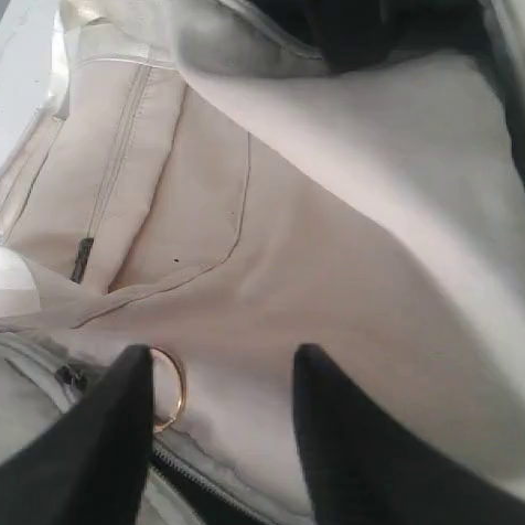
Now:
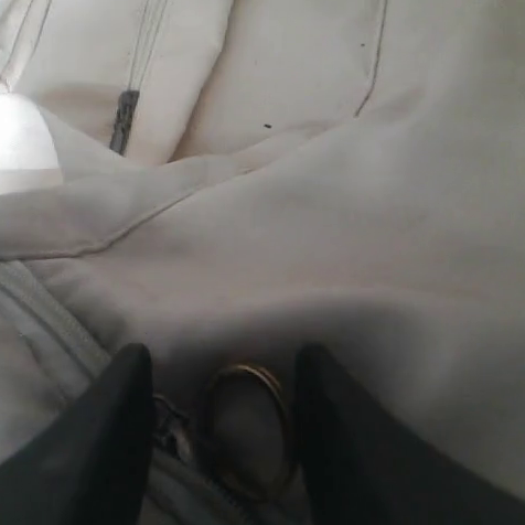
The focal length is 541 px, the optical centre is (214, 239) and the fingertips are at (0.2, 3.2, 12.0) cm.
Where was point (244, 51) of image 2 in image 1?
[160, 209]
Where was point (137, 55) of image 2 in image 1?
[94, 214]
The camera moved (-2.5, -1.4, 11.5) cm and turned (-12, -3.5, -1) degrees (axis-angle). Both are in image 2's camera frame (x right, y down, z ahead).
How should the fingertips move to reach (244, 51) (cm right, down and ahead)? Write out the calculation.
In image 1: (160, 209)
Lens distortion: small
Without the rotation = (160, 209) rotated by (12, 3.5, 1) degrees = (194, 92)
Parallax in x = 194 - 244 = -50 px
Pixels from centre = 194 - 214 = -20 px
Depth = (focal length · move right - pixels from centre · move ahead) / parallax = (541 · (-2.5) - (-20) · 11.5) / (-50) = (-1352.5 - (-230)) / (-50) = -1122.5 / (-50) = 22.4 cm
Right of the camera = (x - centre x) · depth / focal length = (244 - 214) · 22.4 / 541 = 1.2 cm
Down from the camera = (y - centre y) · depth / focal length = (51 - 239) · 22.4 / 541 = -7.8 cm
Offset = (right, down, depth) - fingertips = (1.2, -7.8, 22.4) - (0.2, 3.2, 12.0) = (1.0, -11.0, 10.4) cm
Between the fingers? no
